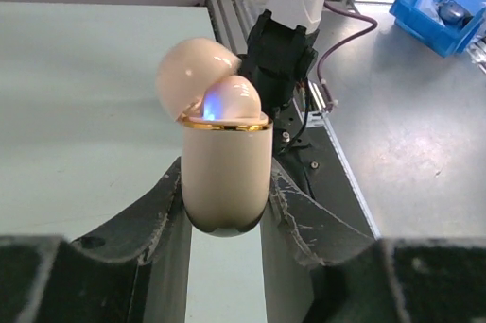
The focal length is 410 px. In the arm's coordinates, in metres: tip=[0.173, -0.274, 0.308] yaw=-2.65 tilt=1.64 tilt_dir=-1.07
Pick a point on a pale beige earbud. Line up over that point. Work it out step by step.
Pale beige earbud: at (235, 98)
Where the gripper would land: below the picture
Offset right in the picture ≈ -0.005 m
Offset up in the picture ≈ -0.019 m (measured in the arm's xy plane; from this camera angle, the point appears above the landing spot)
Picture right, in the arm's axes = (cos(yaw), sin(yaw)) = (cos(-2.65), sin(-2.65)) = (-0.882, -0.472)
Picture up, in the arm's axes = (-sin(yaw), cos(yaw)) = (0.472, -0.882)
Move = offset right × picture right + offset up × picture up = -0.005 × (-0.882, -0.472) + (-0.019) × (0.472, -0.882) = (-0.005, 0.019) m
New position = tip + move = (0.173, -0.274) + (-0.005, 0.019) = (0.168, -0.255) m
Distance to move = √((-0.005)² + 0.019²) = 0.01965 m
Lined up already (within 0.02 m)? 0.01965 < 0.02, so yes
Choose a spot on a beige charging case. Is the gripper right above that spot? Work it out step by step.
Beige charging case: at (225, 170)
Where the gripper would land: below the picture
Offset right in the picture ≈ -0.006 m
Offset up in the picture ≈ -0.035 m (measured in the arm's xy plane; from this camera angle, the point appears above the landing spot)
Picture right, in the arm's axes = (cos(yaw), sin(yaw)) = (cos(-2.65), sin(-2.65)) = (-0.882, -0.472)
Picture up, in the arm's axes = (-sin(yaw), cos(yaw)) = (0.472, -0.882)
Move = offset right × picture right + offset up × picture up = -0.006 × (-0.882, -0.472) + (-0.035) × (0.472, -0.882) = (-0.011, 0.034) m
New position = tip + move = (0.173, -0.274) + (-0.011, 0.034) = (0.162, -0.240) m
Distance to move = √((-0.011)² + 0.034²) = 0.036 m
Lined up (within 0.02 m)? 0.036 ≥ 0.02, so no
